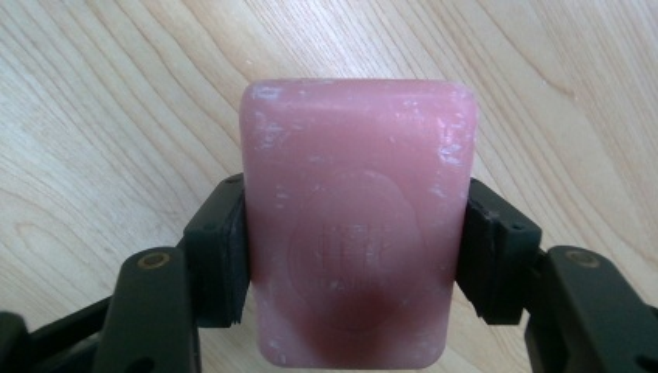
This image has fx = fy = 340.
Q: So which is further, the spot at pixel column 337, row 241 or the spot at pixel column 502, row 179?
A: The spot at pixel column 502, row 179.
Q: closer one? the spot at pixel column 304, row 219 / the spot at pixel column 138, row 235
A: The spot at pixel column 304, row 219.
Q: The spot at pixel column 606, row 216 farther than the spot at pixel column 430, row 314 by, in millimetres?
A: 81mm.
Q: Range to the spot at pixel column 463, row 153, in millimetres?
A: 67mm.
Q: Please estimate how far the spot at pixel column 606, row 216 lies from the spot at pixel column 430, row 314. Give it in millimetres.
A: 136mm.
Q: how far the spot at pixel column 304, row 219 from the spot at pixel column 502, row 179
Give it in millimetres.
A: 115mm.
